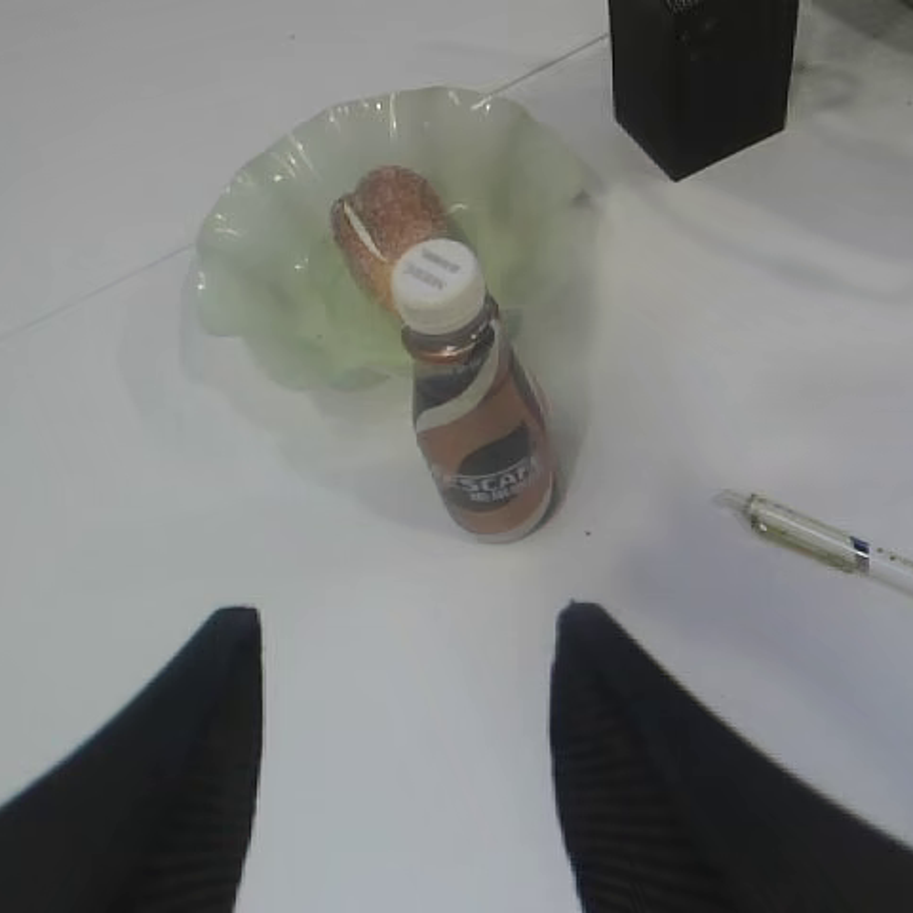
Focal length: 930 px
Prompt: will need to grip the coffee bottle, how wide is it
(in mm) A rough figure will do.
Response: 49

Prompt: Guess how far the bread is from the lens. (in mm) A rough figure will do.
Response: 493

Prompt: So how far is the bread near (392, 210) from the coffee bottle near (476, 404)? (in mm) A rough figure will do.
Response: 173

